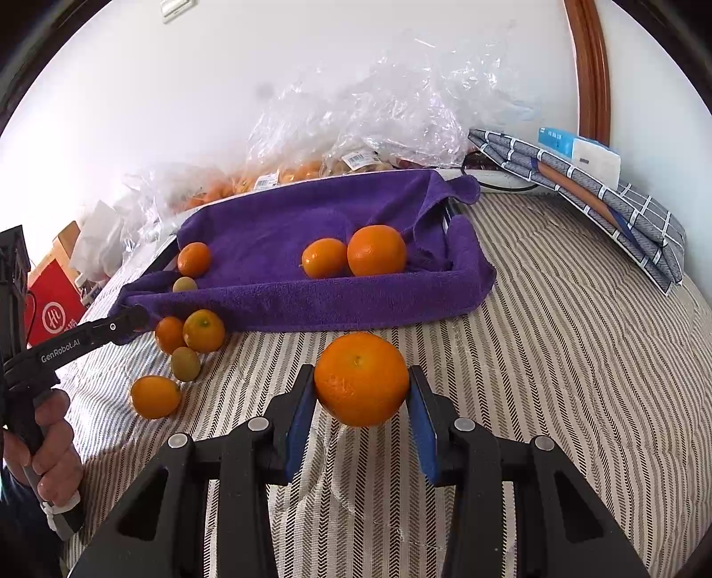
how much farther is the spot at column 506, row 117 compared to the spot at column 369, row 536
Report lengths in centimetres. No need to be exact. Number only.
14
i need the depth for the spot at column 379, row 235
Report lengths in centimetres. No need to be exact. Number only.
18
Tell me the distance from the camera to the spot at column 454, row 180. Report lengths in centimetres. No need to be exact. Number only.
28
